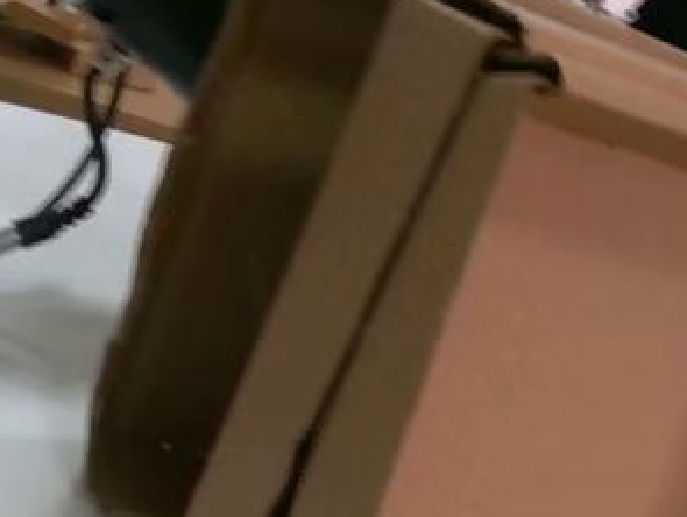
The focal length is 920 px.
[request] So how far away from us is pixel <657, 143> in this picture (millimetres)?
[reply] 241 millimetres.
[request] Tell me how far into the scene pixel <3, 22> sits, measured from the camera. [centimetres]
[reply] 170.4 centimetres.
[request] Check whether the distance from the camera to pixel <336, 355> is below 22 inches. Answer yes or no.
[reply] Yes.
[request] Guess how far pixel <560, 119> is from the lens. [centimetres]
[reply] 24.4 centimetres.
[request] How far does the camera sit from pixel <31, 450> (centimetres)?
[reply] 38.5 centimetres.
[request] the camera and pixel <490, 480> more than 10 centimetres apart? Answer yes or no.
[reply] Yes.
